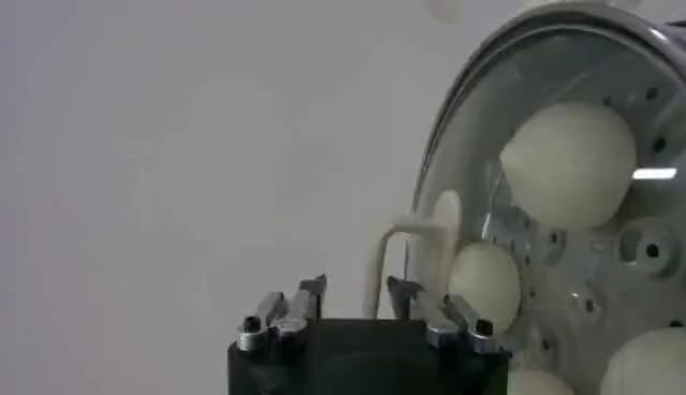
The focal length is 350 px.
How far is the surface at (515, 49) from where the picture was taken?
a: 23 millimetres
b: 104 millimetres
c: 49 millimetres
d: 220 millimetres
d: 220 millimetres
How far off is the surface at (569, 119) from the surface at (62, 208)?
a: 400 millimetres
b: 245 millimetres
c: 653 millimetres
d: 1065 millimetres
c: 653 millimetres
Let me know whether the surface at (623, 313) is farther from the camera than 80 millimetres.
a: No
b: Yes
b: Yes
